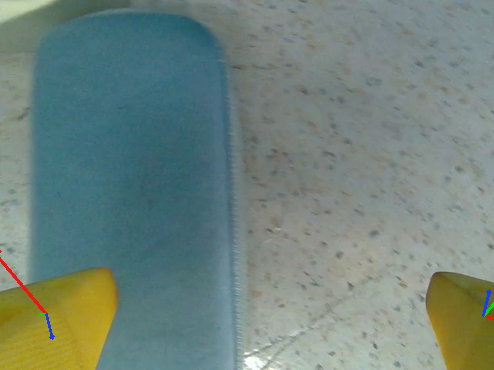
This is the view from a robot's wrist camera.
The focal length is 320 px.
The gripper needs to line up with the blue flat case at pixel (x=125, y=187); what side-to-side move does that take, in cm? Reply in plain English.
It's 5.2 centimetres to the left.

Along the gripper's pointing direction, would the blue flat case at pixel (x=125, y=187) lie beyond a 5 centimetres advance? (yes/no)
No

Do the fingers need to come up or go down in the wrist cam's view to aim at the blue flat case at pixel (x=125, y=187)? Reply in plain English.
Camera frame says up.

